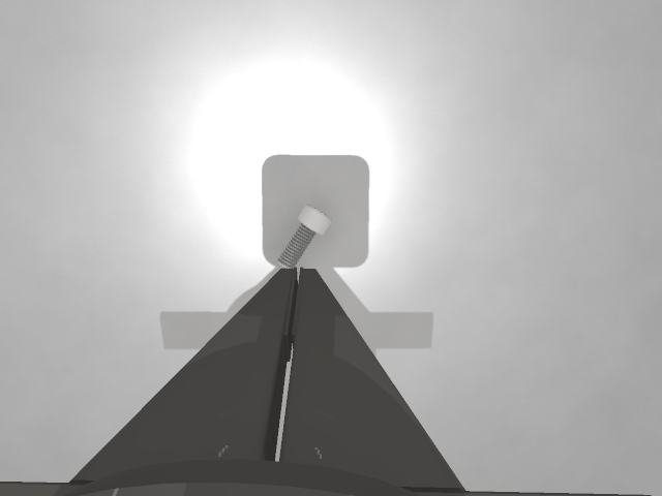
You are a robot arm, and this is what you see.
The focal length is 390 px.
The straight-line distance between the bolt @ x=304, y=235 and the spot at pixel x=483, y=150 is 4.1 inches.
From where the picture was taken, the bolt @ x=304, y=235 is about 7.6 inches away.
The spot at pixel x=458, y=265 is at a depth of 8.4 inches.
From the viewpoint of this photo, the spot at pixel x=648, y=245 is 8.6 inches away.
The distance from the camera to the spot at pixel x=387, y=145 is 7.9 inches.
The segment joining the spot at pixel x=574, y=0 and the spot at pixel x=648, y=245 has a length of 5.4 inches.
The z-distance from the camera to the spot at pixel x=483, y=150 is 8.0 inches.
